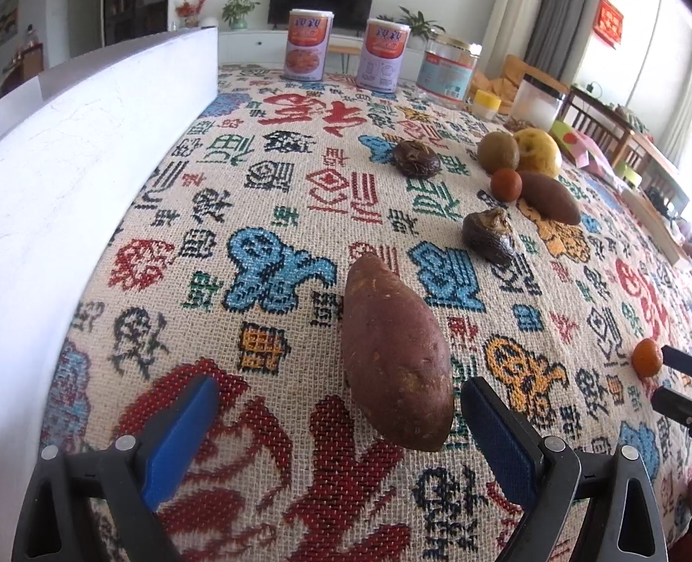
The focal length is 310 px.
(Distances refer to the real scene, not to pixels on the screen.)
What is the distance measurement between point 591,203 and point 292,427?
469 mm

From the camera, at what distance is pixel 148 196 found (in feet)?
0.584

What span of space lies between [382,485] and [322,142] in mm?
260

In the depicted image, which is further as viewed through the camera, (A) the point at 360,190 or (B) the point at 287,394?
(A) the point at 360,190

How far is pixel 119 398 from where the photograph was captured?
97mm

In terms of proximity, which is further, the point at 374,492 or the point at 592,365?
the point at 592,365

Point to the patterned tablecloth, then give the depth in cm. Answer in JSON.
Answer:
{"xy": [292, 201], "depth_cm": 19.3}

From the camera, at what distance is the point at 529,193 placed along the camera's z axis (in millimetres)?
254

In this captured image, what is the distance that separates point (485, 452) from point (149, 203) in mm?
230

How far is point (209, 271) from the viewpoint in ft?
0.484

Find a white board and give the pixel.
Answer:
(44, 201)

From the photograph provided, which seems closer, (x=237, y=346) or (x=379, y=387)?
(x=379, y=387)

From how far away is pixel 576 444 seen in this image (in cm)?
11.4

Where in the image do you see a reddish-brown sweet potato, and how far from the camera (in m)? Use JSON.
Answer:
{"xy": [393, 355], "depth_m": 0.095}

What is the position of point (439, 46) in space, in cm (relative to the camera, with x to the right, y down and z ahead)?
(14.7, -36.2, 35.6)

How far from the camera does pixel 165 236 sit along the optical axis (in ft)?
0.518

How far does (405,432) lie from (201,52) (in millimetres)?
354

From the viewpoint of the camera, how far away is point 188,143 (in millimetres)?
230

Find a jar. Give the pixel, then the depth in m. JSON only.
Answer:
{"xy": [448, 70], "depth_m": 0.373}

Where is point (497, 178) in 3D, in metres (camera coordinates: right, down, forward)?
(0.134, -0.091, 0.238)

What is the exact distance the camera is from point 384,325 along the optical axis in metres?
0.103
